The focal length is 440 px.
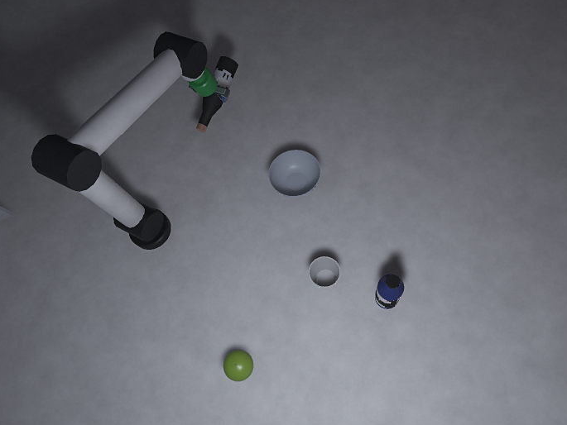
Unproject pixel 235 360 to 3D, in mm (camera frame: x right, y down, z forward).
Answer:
(-117, 359, 1076)

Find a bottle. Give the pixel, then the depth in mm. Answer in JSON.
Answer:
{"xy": [213, 100], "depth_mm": 1306}

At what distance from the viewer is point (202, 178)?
1361mm

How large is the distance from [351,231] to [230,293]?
374 millimetres

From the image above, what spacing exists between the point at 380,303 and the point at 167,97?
963 millimetres

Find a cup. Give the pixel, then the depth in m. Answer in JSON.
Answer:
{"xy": [324, 272], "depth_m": 1.195}

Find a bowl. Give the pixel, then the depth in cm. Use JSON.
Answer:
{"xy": [295, 174], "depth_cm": 131.9}

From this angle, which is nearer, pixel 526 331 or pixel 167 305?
pixel 526 331

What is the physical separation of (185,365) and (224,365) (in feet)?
0.439

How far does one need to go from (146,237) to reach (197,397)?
0.438 m

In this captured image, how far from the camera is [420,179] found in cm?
126.4

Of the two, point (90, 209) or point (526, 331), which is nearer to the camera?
point (526, 331)

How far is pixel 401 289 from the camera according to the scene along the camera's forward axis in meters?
1.022

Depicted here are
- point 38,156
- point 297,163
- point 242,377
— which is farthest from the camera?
point 297,163

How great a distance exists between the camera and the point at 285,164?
1315 mm

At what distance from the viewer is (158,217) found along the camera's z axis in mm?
1222

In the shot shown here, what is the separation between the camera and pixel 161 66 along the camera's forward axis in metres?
1.044

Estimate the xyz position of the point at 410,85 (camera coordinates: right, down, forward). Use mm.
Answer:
(394, -393, 1385)

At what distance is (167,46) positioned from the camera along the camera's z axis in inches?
42.41

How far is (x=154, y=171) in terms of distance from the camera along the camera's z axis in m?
1.393
